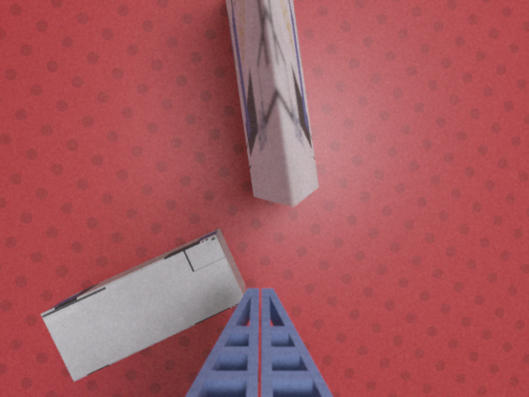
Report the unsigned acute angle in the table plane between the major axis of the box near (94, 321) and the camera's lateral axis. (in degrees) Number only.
24
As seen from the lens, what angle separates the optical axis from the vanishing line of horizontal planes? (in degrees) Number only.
86
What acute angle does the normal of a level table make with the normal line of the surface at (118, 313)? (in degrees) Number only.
0
